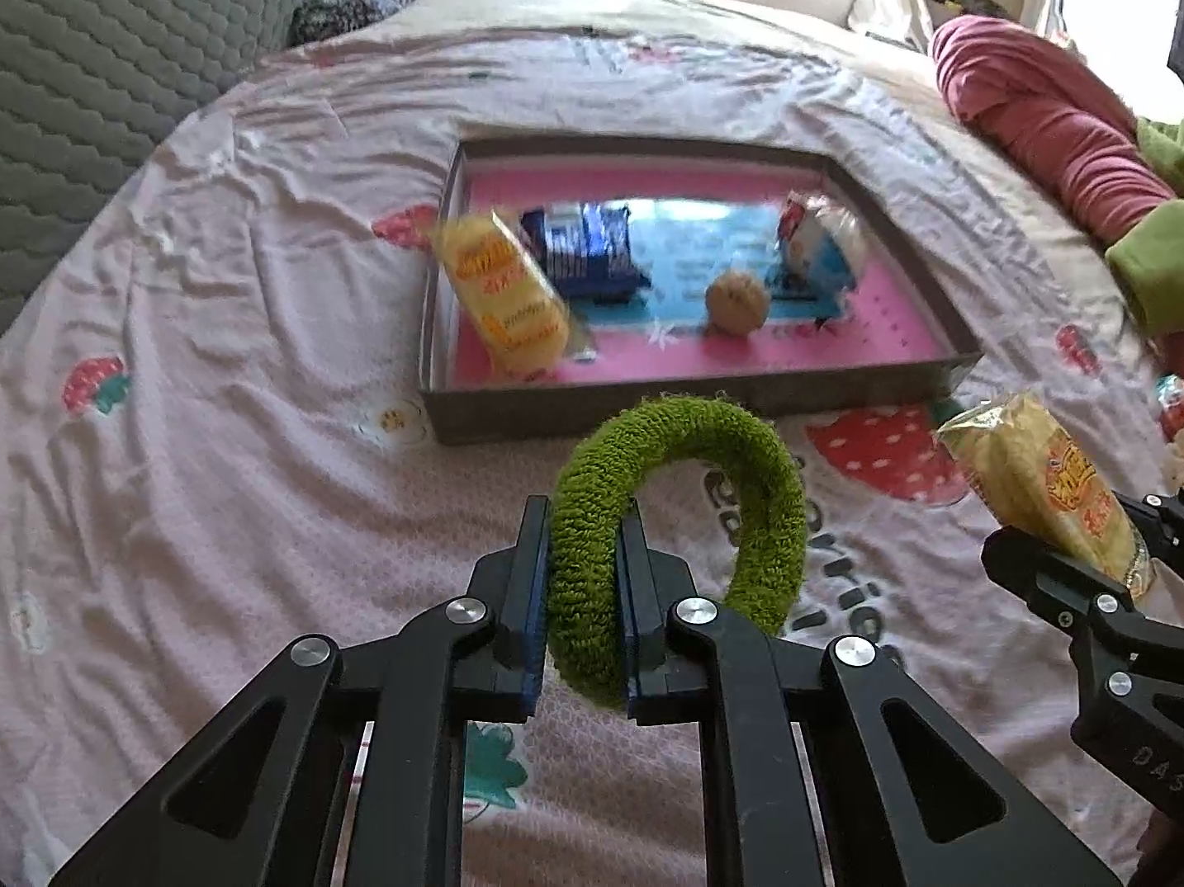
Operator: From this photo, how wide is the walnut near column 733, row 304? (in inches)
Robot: 1.3in.
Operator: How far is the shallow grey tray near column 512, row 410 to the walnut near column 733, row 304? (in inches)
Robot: 4.8in.
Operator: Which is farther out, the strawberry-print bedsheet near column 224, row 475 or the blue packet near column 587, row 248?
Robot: The blue packet.
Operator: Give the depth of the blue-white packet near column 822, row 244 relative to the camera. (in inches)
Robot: 10.3in.
